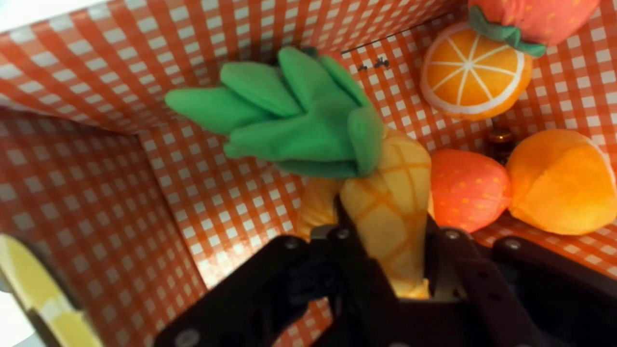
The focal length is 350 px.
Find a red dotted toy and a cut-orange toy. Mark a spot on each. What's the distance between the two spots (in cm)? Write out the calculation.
Red dotted toy: pixel (470, 190), depth ≈ 18.7 cm
Cut-orange toy: pixel (470, 72), depth ≈ 18.6 cm
Gap across the image ≈ 6.2 cm
Depth gap = 18.7 - 18.6 = 0.1 cm
Distance = √(gap across the image² + depth gap²) = √(6.2² + 0.1²) = 6.2 cm
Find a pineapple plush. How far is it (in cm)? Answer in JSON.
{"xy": [397, 200], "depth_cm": 13.5}
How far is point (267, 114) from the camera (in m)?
0.140
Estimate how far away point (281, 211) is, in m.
0.216
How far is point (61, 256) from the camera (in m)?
0.122
